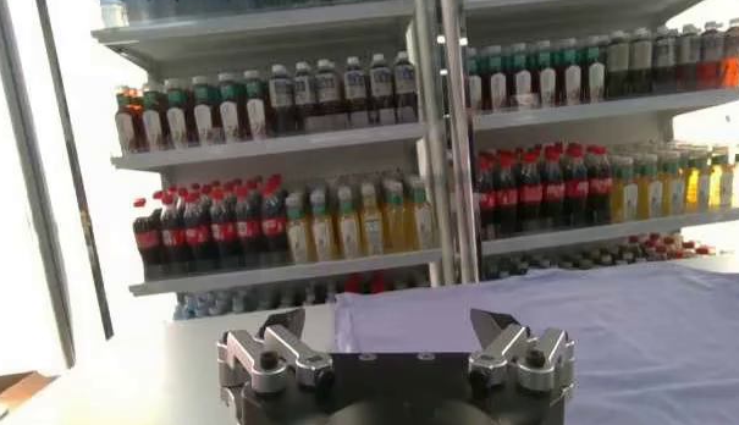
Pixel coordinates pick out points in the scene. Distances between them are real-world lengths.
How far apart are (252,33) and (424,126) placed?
1.871 feet

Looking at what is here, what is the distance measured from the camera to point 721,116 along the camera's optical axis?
4.413ft

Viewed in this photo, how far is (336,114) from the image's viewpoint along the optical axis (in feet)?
3.806

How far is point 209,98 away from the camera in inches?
44.30

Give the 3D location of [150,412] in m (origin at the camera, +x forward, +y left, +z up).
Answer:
(0.389, 0.216, -0.197)

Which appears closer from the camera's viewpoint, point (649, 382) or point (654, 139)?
point (649, 382)

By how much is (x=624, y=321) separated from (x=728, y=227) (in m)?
1.318

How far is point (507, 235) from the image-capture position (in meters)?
1.192

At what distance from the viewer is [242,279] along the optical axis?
112.5 cm

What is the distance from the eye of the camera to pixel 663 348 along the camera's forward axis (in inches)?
16.08

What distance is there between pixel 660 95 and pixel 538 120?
0.358m

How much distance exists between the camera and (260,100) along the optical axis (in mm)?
1124

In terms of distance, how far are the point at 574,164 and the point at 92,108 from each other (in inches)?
73.26

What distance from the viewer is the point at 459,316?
533 mm

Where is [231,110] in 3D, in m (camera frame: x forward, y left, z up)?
(1.118, 0.384, 0.283)

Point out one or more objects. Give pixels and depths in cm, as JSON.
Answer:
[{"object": "shirt", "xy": [633, 348], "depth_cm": 41.4}]

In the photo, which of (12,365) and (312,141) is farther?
(12,365)

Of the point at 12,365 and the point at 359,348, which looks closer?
the point at 359,348
